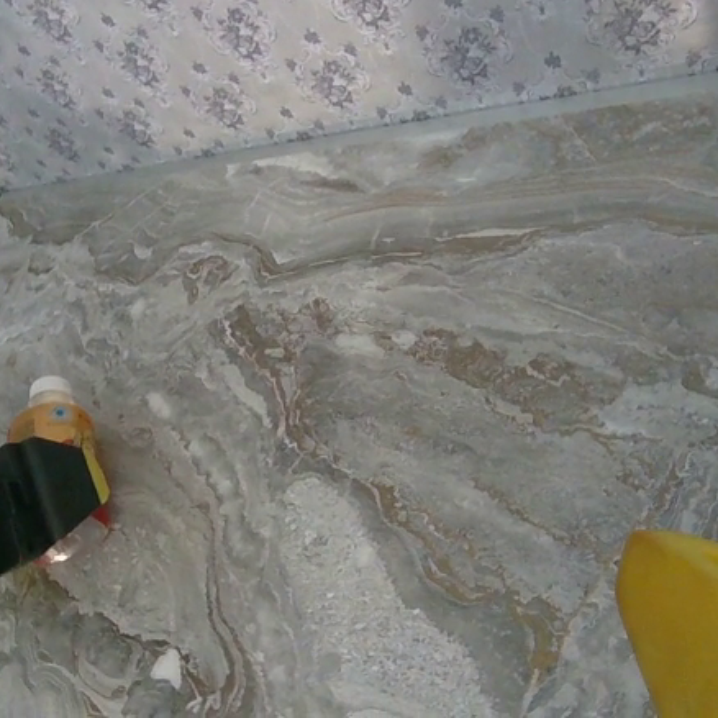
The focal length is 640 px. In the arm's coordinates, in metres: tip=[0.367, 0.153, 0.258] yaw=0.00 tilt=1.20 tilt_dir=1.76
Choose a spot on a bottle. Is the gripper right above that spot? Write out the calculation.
Bottle: at (53, 415)
Going straight down, the gripper lands: below the image
Offset right in the image ≈ -0.270 m
Offset up in the image ≈ 0.206 m
Image right, in the arm's axes = (cos(yaw), sin(yaw)) = (cos(0.00), sin(0.00)) = (1.000, 0.000)
Image up, in the arm's axes = (-sin(yaw), cos(yaw)) = (0.000, 1.000)
Move = offset right × image right + offset up × image up = -0.270 × (1.000, 0.000) + 0.206 × (0.000, 1.000) = (-0.270, 0.206) m
Target = tip + move = (0.367, 0.153) + (-0.270, 0.206) = (0.097, 0.359) m
Length of the move = √((-0.270)² + 0.206²) = 0.340 m
Lined up (within 0.02 m)? 0.340 ≥ 0.02, so no
